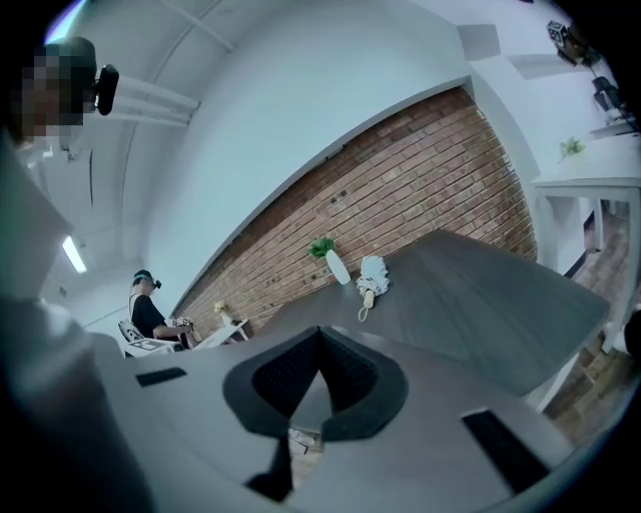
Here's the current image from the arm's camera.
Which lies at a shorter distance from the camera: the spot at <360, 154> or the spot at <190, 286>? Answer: The spot at <360, 154>.
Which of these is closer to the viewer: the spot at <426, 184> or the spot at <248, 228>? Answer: The spot at <426, 184>.
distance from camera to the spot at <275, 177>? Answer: Around 81.2 cm.
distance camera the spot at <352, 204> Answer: Around 84.2 cm.
